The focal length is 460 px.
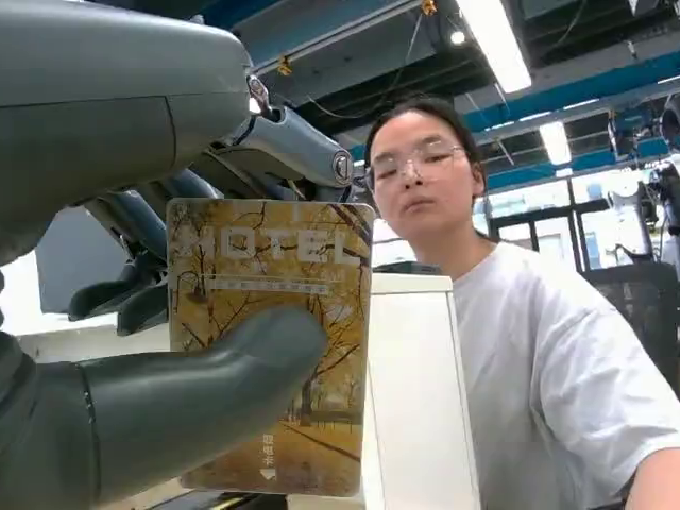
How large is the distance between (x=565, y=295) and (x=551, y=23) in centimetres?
305.5

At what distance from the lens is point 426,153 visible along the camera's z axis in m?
0.62

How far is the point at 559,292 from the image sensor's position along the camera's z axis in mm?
537

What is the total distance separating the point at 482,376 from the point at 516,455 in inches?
3.72

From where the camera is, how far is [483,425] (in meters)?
0.54

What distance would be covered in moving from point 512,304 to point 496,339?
0.05 metres

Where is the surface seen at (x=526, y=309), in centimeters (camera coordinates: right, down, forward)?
(22.0, 6.5, 55.1)

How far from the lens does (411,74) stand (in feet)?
11.37

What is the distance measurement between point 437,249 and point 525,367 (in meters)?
0.19

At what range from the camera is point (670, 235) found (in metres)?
1.70

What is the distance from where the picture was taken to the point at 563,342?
1.642ft

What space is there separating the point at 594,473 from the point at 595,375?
0.09 meters

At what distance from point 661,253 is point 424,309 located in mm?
1695

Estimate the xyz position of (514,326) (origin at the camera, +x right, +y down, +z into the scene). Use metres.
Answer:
(0.206, 0.085, 0.550)

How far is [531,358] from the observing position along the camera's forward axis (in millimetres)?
537

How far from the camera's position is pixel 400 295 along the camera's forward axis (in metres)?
0.40

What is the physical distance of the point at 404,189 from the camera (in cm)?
62.3

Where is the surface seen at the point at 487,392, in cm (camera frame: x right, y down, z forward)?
(17.3, 16.3, 54.6)
